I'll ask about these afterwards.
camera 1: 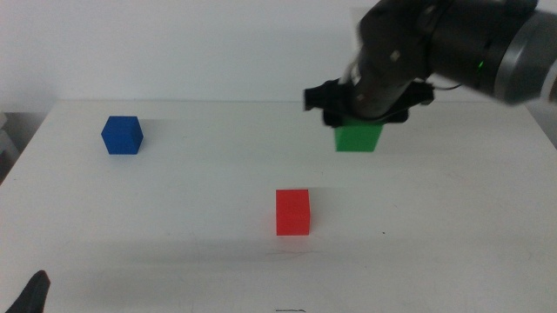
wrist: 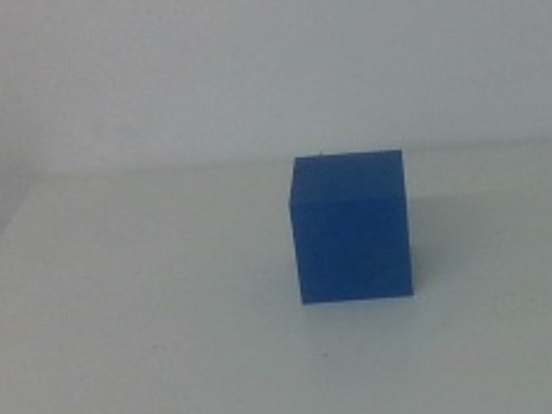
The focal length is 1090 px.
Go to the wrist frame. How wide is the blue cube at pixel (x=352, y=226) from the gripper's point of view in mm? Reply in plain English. That'd be about 49 mm.
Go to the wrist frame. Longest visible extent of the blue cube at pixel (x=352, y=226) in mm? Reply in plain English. My estimate is 70 mm.
